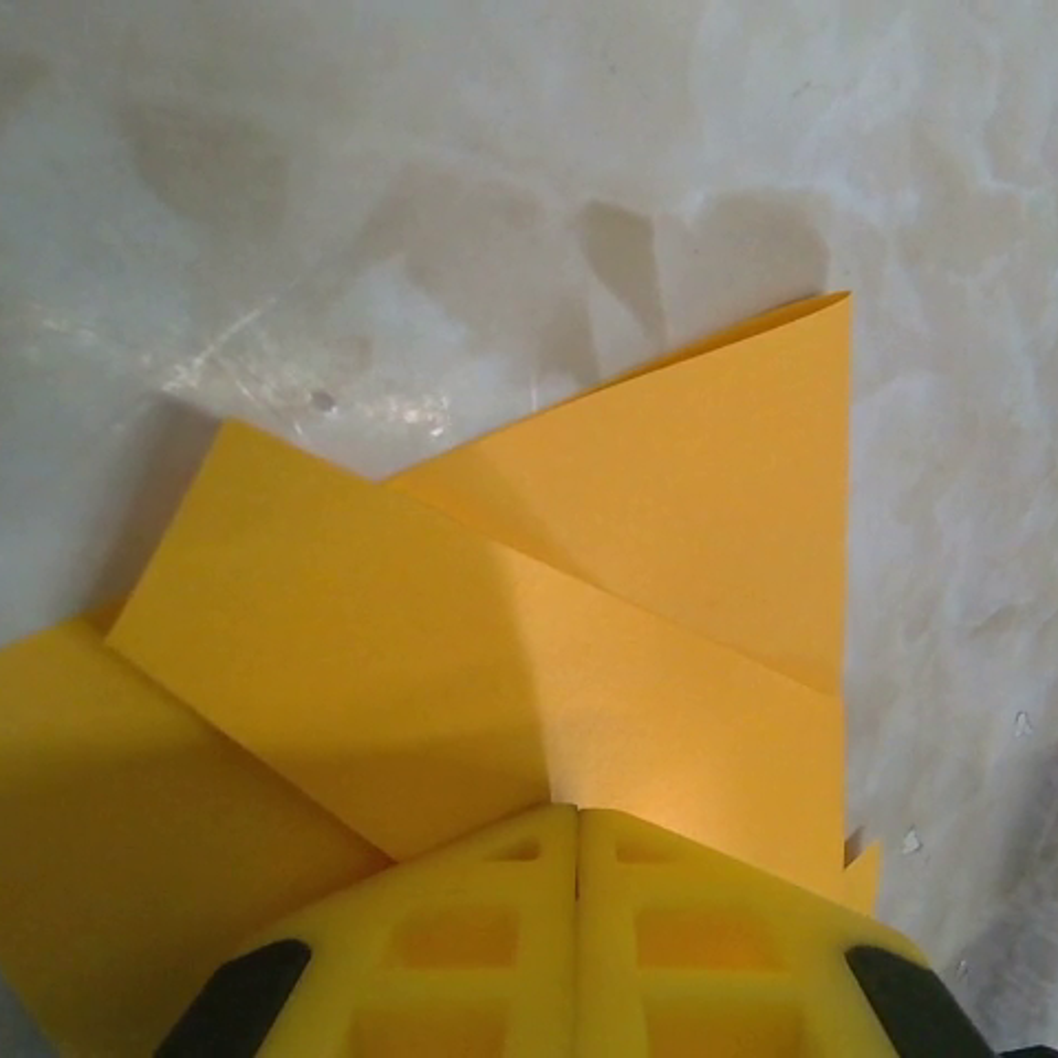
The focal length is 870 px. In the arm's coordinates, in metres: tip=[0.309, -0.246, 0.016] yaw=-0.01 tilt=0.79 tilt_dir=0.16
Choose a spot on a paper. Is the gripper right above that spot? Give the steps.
Paper: pixel (607, 554)
Spot straight below the gripper: (563, 844)
Error right in the image ~ 0.004 m
Error up in the image ~ 0.033 m
Image right, in the arm's axes = (cos(yaw), sin(yaw)) = (cos(-0.01), sin(-0.01)) = (1.000, -0.010)
Image up, in the arm's axes = (-sin(yaw), cos(yaw)) = (0.010, 1.000)
Move = error right * image right + error up * image up = 0.004 * (1.000, -0.010) + 0.033 * (0.010, 1.000) = (0.004, 0.033) m
New position = tip + move = (0.309, -0.246) + (0.004, 0.033) = (0.313, -0.213) m
Length of the move = sqrt(0.004**2 + 0.033**2) = 0.033 m
Lined up (within 0.02 m)? 0.033 >= 0.02, so no
